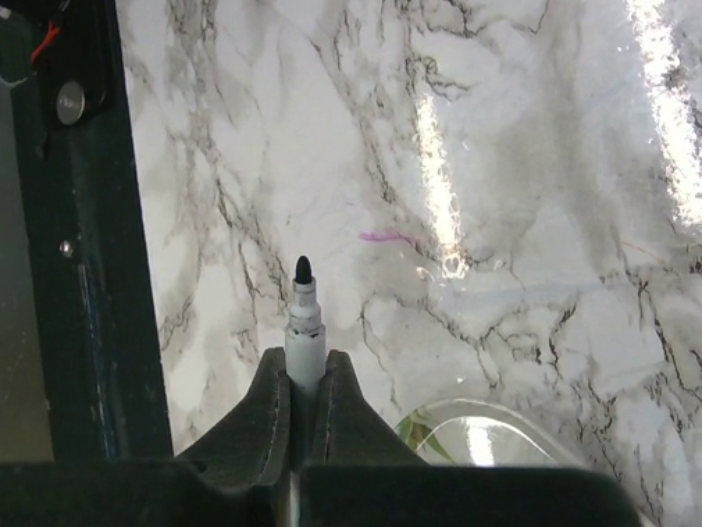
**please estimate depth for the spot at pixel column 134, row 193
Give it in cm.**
Roughly 35.5 centimeters.

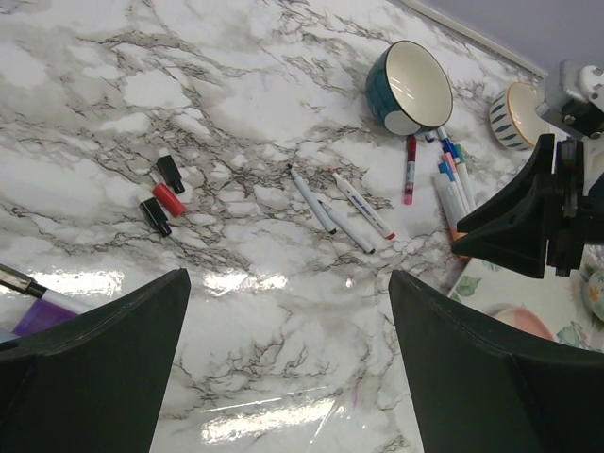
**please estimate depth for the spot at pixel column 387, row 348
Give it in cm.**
Roughly 41.0 centimeters.

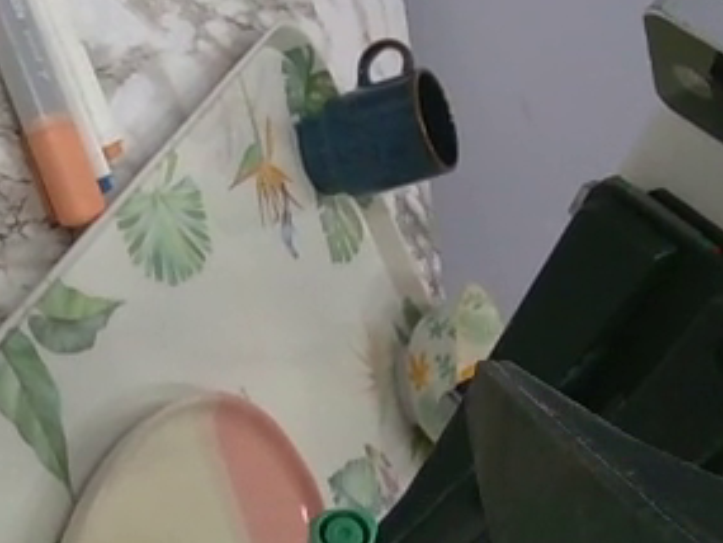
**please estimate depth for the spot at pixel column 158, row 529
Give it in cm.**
Roughly 39.8 centimeters.

